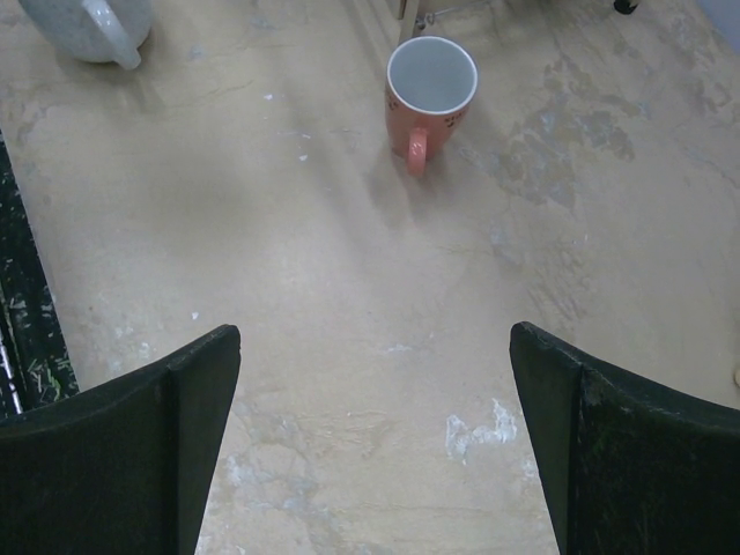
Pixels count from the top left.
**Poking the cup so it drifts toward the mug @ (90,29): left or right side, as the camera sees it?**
right

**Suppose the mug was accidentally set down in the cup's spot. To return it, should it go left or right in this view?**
left

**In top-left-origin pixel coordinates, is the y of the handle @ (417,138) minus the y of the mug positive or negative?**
positive

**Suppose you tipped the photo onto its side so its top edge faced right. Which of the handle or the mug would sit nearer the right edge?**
the mug

